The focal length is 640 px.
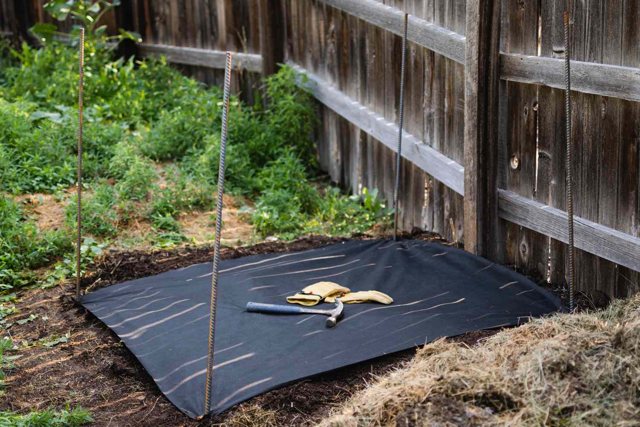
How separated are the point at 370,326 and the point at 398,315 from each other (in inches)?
8.4

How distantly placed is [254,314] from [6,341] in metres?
1.42

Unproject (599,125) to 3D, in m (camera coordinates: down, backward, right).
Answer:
(-0.46, -3.36, 1.46)

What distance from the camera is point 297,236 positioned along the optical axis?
5.53 m

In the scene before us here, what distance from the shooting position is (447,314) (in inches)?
143

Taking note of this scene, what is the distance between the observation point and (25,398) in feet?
10.4

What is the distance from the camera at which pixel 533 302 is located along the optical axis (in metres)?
3.64

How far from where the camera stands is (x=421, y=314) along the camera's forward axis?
3645 millimetres

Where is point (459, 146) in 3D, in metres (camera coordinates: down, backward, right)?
(-0.47, -4.51, 0.98)

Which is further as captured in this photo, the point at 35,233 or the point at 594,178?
the point at 35,233

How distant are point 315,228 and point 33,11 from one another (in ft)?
23.8

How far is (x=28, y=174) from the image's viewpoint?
5.84 metres

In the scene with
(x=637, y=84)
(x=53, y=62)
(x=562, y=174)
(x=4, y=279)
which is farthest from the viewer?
(x=53, y=62)

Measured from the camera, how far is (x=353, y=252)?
4.80 meters

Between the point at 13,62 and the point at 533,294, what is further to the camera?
the point at 13,62

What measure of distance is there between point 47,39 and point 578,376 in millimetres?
8205

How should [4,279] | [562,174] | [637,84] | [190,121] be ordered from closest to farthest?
[637,84] → [562,174] → [4,279] → [190,121]

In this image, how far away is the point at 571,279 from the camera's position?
3387mm

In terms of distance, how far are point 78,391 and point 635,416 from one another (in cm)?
254

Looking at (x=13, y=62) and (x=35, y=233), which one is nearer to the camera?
(x=35, y=233)

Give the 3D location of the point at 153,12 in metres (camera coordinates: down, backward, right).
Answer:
(-2.80, -8.98, -2.32)

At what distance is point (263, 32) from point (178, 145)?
1629 mm

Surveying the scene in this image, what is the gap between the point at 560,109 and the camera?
360 cm
